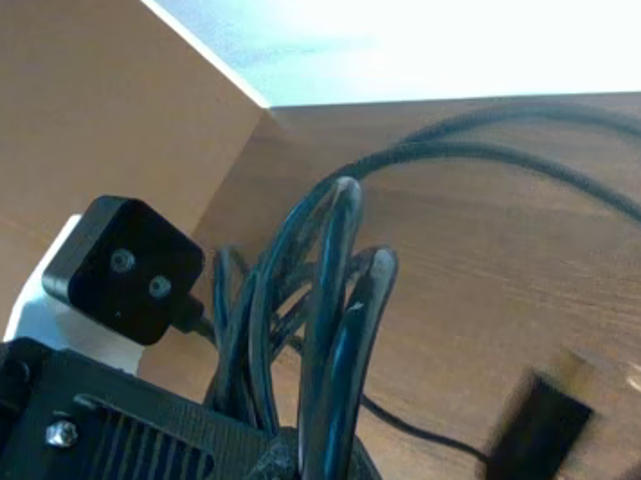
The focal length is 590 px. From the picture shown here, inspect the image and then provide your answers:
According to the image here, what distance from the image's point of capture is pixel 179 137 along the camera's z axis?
3.430ft

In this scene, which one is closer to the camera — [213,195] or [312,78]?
[312,78]

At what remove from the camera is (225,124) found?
1101 mm

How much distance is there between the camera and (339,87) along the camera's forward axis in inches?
36.57

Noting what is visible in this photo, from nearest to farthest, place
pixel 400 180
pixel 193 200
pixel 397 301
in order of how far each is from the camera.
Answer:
pixel 397 301
pixel 400 180
pixel 193 200

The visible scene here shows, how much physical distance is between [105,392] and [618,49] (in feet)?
1.915

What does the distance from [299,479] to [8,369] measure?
0.114 metres

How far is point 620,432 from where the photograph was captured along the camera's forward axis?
0.452 metres

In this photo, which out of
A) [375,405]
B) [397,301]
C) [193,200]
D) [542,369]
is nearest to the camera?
[542,369]

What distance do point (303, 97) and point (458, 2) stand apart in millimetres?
452

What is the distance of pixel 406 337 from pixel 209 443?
1.705 ft

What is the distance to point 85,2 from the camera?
91.9 cm

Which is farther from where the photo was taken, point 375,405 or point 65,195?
point 65,195

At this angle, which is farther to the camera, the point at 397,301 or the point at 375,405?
the point at 397,301

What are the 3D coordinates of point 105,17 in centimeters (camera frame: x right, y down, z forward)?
(-34.3, -35.6, 94.1)

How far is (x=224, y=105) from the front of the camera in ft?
3.581

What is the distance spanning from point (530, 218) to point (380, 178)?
251 mm

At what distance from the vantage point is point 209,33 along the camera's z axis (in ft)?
3.224

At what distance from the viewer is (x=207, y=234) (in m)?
1.052

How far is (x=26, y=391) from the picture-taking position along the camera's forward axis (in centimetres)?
15.8

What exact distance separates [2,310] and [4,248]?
94mm

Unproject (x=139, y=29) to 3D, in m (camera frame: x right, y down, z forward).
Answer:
(-0.299, -0.348, 0.976)

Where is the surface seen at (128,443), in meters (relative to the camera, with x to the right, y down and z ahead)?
(-0.048, 0.051, 0.146)
